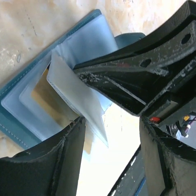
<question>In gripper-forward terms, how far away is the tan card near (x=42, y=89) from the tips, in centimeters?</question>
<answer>about 2.7 cm</answer>
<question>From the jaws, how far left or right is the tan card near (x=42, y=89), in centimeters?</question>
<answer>6.2 cm left</answer>
